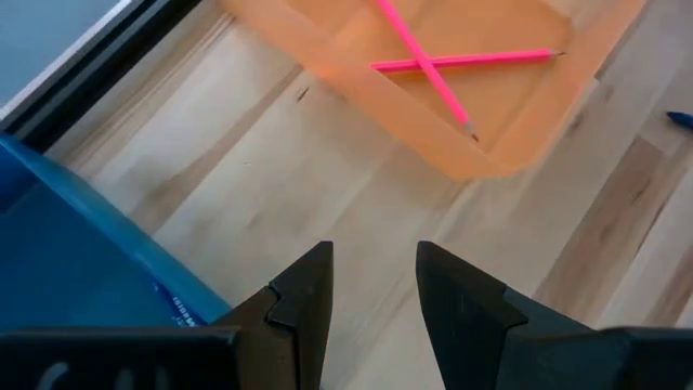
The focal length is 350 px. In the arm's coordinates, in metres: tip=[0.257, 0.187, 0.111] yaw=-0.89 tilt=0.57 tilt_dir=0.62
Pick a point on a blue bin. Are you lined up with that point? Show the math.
Blue bin: at (90, 275)
Going straight down, the gripper lands at: (357, 269)
Gap right in the image ≈ -0.172 m
Gap up in the image ≈ -0.005 m
Image right, in the arm's axes = (cos(yaw), sin(yaw)) = (cos(-0.89), sin(-0.89)) = (0.629, -0.777)
Image up, in the arm's axes = (-sin(yaw), cos(yaw)) = (0.777, 0.629)
Move = gap right × image right + gap up × image up = -0.172 × (0.629, -0.777) + (-0.005) × (0.777, 0.629) = (-0.112, 0.130) m
Target = tip + move = (0.257, 0.187) + (-0.112, 0.130) = (0.145, 0.317) m
Distance to move = √((-0.112)² + 0.130²) = 0.172 m
Lined up (within 0.02 m)? 0.172 ≥ 0.02, so no
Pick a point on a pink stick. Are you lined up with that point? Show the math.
Pink stick: at (489, 59)
Going straight down, the gripper lands at: (357, 269)
Gap right in the image ≈ 0.099 m
Gap up in the image ≈ 0.153 m
Image right, in the arm's axes = (cos(yaw), sin(yaw)) = (cos(-0.89), sin(-0.89)) = (0.629, -0.777)
Image up, in the arm's axes = (-sin(yaw), cos(yaw)) = (0.777, 0.629)
Move = gap right × image right + gap up × image up = 0.099 × (0.629, -0.777) + 0.153 × (0.777, 0.629) = (0.181, 0.019) m
Target = tip + move = (0.257, 0.187) + (0.181, 0.019) = (0.438, 0.206) m
Distance to move = √(0.181² + 0.019²) = 0.182 m
Lined up (within 0.02 m)? 0.182 ≥ 0.02, so no
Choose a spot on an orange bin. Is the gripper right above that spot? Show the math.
Orange bin: at (518, 98)
Going straight down, the gripper lands at: (357, 269)
Gap right in the image ≈ 0.123 m
Gap up in the image ≈ 0.128 m
Image right, in the arm's axes = (cos(yaw), sin(yaw)) = (cos(-0.89), sin(-0.89)) = (0.629, -0.777)
Image up, in the arm's axes = (-sin(yaw), cos(yaw)) = (0.777, 0.629)
Move = gap right × image right + gap up × image up = 0.123 × (0.629, -0.777) + 0.128 × (0.777, 0.629) = (0.177, -0.015) m
Target = tip + move = (0.257, 0.187) + (0.177, -0.015) = (0.434, 0.172) m
Distance to move = √(0.177² + (-0.015)²) = 0.178 m
Lined up (within 0.02 m)? 0.178 ≥ 0.02, so no
